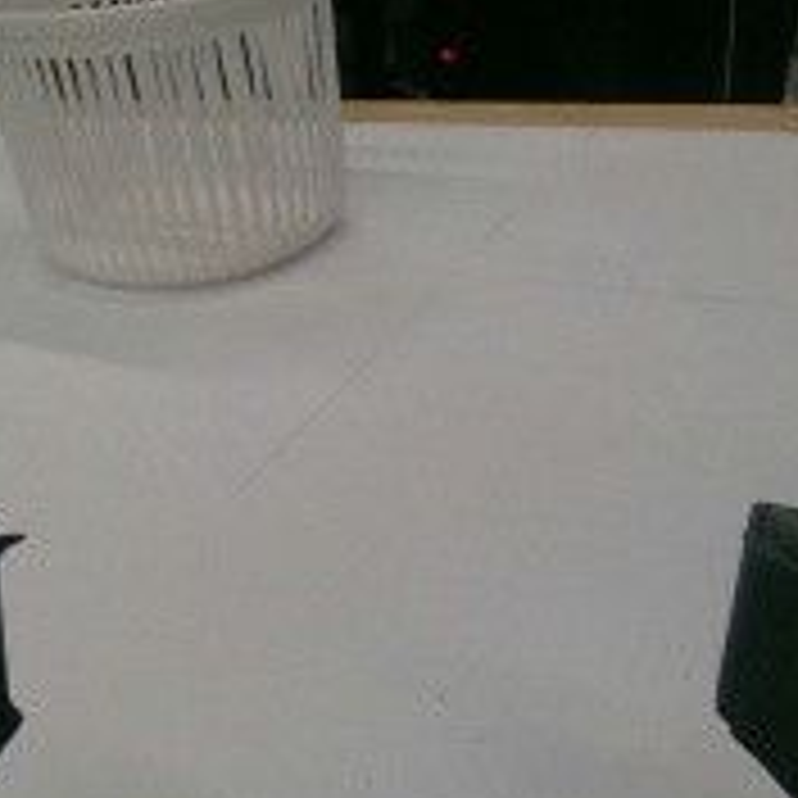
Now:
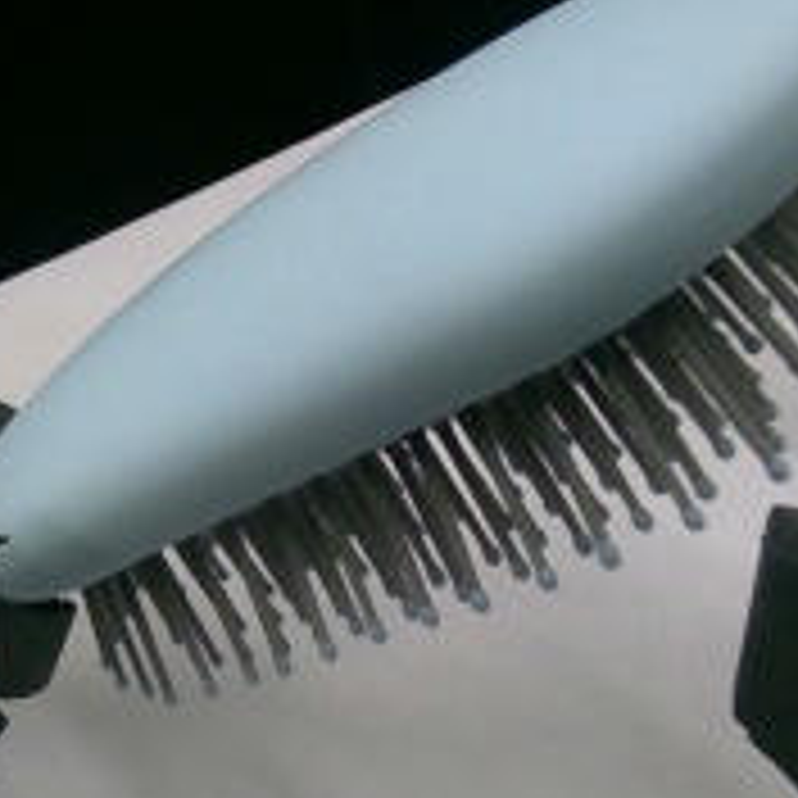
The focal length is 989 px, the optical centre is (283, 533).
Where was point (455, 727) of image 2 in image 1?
out of view
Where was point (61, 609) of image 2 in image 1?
moved
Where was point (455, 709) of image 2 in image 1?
out of view
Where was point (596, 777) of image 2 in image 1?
out of view
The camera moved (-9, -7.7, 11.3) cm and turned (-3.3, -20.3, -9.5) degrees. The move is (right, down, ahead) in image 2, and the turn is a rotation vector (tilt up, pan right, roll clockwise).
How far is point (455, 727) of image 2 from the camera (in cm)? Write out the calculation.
In image 1: out of view, so can't triangulate
Depth ≈ 20.2 cm
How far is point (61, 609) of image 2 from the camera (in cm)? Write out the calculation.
In image 1: it moved, so can't triangulate
Depth ≈ 14.0 cm
